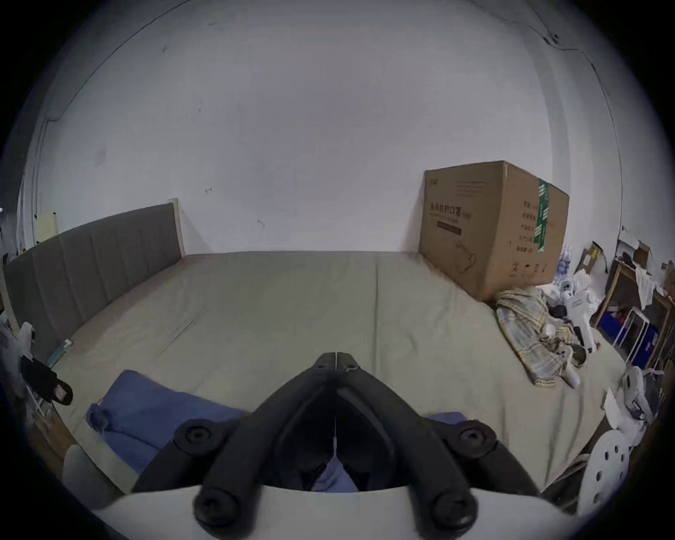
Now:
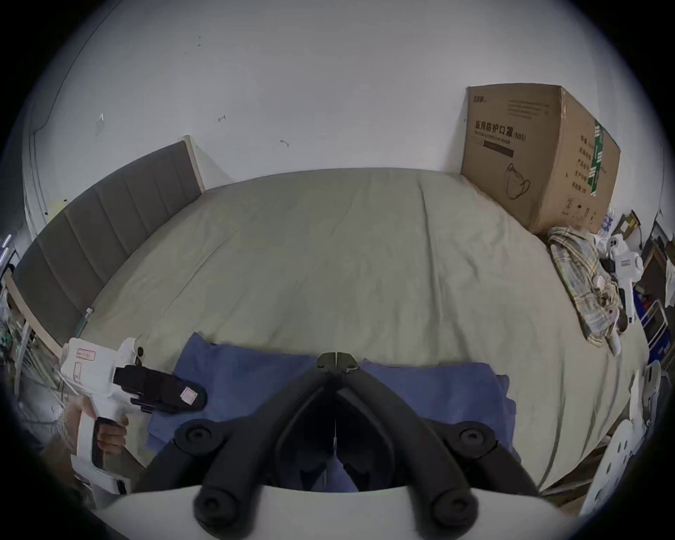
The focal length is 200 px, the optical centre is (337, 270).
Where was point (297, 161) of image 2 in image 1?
[271, 240]
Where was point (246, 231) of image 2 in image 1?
[221, 306]
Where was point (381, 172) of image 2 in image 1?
[345, 255]
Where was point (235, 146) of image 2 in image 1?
[217, 218]
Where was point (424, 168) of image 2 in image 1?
[384, 249]
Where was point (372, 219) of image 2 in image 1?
[329, 304]
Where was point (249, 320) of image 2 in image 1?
[221, 384]
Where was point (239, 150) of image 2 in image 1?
[220, 223]
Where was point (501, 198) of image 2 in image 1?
[452, 273]
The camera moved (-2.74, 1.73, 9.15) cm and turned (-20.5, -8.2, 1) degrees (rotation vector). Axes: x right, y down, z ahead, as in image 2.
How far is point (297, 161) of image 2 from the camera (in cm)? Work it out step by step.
Same point in image 1: (271, 240)
Lens distortion: too large to triangulate
Depth by eye ≈ 92.1 cm
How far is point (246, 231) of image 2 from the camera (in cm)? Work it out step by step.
Same point in image 1: (221, 306)
Lens distortion: too large to triangulate
Depth by eye ≈ 49.4 cm
